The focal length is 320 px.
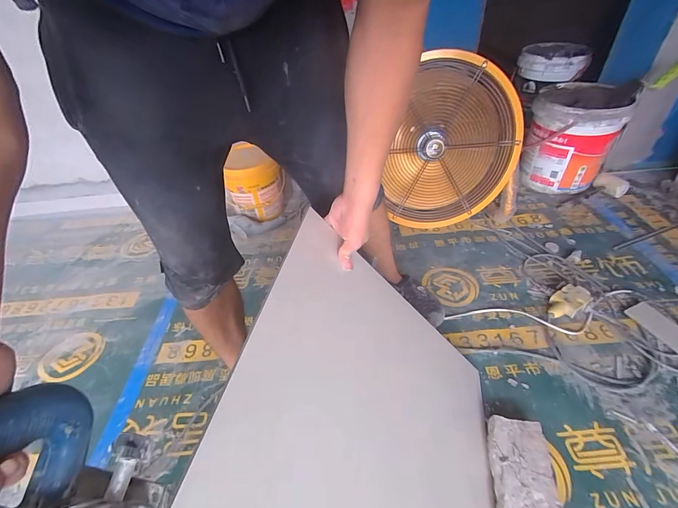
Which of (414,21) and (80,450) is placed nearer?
(80,450)

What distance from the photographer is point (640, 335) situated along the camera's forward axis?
85.0cm

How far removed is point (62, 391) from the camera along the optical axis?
231 mm

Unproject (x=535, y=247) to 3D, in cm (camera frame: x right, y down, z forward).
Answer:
(66.3, -2.3, 109.5)

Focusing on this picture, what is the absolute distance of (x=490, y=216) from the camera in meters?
1.19

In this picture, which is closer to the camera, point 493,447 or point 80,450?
point 80,450

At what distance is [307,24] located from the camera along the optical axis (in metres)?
0.46

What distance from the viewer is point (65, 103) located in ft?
1.28

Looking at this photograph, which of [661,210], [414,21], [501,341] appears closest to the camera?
[414,21]

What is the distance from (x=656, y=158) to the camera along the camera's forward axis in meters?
1.22

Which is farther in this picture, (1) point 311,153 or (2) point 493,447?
(2) point 493,447

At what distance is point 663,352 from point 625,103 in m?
0.77

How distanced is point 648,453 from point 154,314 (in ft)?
4.21

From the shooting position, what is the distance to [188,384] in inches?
33.33

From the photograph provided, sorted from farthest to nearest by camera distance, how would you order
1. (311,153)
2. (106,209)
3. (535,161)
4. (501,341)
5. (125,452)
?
(106,209) → (535,161) → (501,341) → (311,153) → (125,452)

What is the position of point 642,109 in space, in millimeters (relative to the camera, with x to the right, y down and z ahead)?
(1107, -527, 1184)

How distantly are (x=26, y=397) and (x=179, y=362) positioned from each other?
0.76 meters

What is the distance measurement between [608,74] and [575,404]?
1.14 metres

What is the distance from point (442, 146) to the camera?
1006 mm

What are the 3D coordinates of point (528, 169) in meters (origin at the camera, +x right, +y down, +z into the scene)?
(0.747, -0.332, 1.280)

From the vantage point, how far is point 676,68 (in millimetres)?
966

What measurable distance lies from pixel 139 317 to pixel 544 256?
4.314ft

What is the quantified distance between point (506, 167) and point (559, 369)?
601 mm
